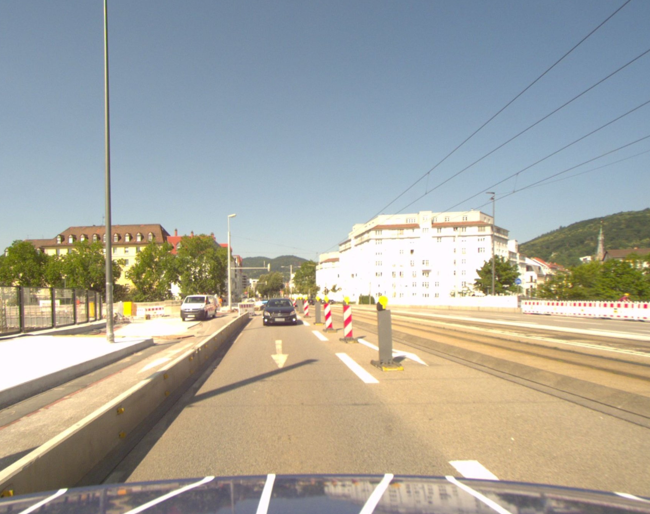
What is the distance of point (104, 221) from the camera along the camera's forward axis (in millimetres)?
9921

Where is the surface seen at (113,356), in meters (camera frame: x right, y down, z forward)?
(-5.76, 2.65, 8.36)

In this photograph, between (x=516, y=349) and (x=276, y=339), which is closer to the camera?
(x=516, y=349)

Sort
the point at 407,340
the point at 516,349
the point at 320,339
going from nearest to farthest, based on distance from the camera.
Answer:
1. the point at 516,349
2. the point at 407,340
3. the point at 320,339

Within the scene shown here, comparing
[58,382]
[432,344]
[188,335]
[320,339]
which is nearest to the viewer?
[58,382]

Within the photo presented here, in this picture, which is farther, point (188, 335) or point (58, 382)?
point (188, 335)

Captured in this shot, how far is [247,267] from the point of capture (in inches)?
1709

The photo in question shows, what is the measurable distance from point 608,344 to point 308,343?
8.28 meters

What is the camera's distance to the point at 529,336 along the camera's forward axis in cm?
1221

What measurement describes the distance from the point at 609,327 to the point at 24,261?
97.3 m

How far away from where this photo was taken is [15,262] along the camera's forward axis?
6987 cm

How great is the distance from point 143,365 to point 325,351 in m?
5.08

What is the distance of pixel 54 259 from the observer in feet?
230

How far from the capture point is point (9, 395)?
4.76 metres

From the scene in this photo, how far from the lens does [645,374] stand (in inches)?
265

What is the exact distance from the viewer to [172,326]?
66.9ft

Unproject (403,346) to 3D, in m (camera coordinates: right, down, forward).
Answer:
(2.27, 2.77, 10.93)

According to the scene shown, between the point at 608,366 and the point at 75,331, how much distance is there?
58.4 ft

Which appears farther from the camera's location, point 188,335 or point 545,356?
point 188,335

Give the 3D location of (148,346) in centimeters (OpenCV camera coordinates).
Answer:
(-615, 305, 1091)

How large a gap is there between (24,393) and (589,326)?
876 inches

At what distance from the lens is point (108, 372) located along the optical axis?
7.56 metres

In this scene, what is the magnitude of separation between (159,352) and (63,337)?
6051mm
